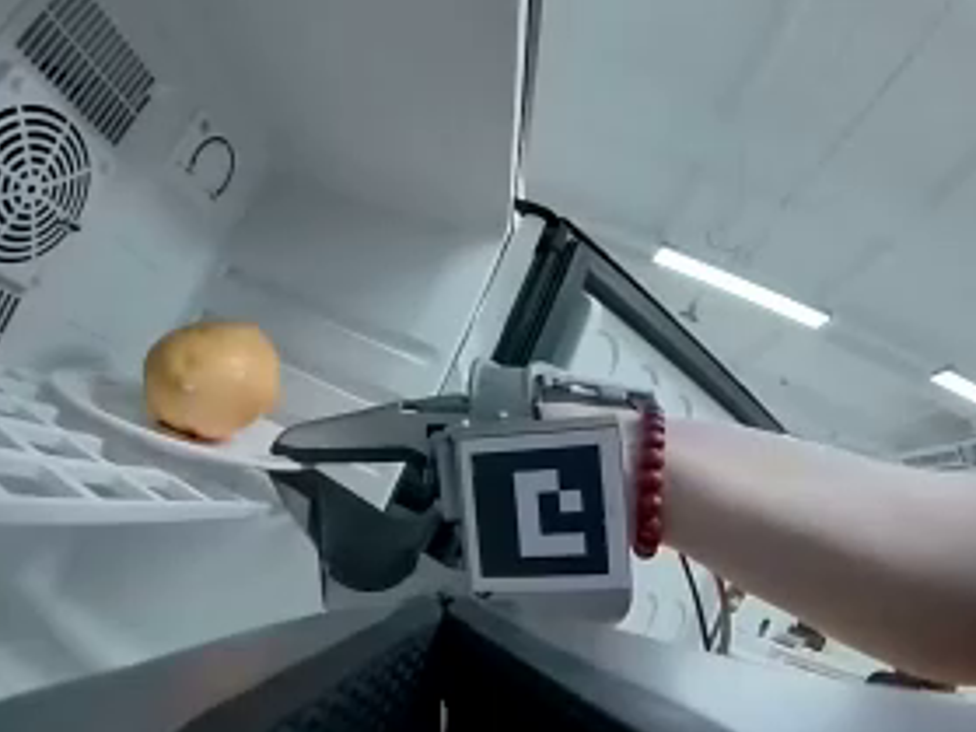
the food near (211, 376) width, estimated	6.8 cm
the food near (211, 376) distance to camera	25.0 cm
